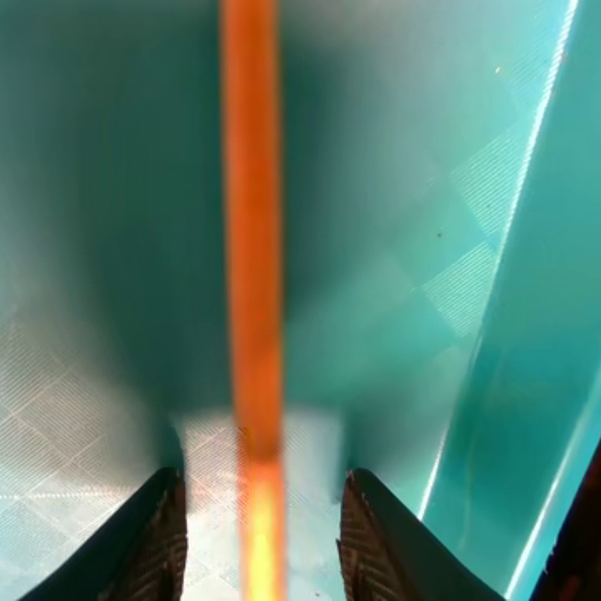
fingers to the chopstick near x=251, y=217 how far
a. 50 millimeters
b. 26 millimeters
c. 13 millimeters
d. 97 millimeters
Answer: a.
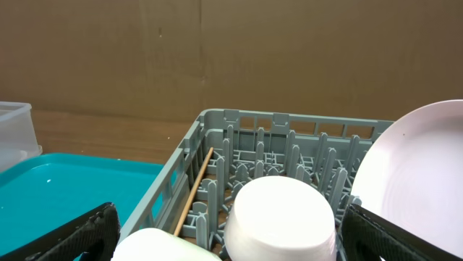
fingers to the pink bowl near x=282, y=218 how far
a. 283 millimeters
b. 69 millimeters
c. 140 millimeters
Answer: c.
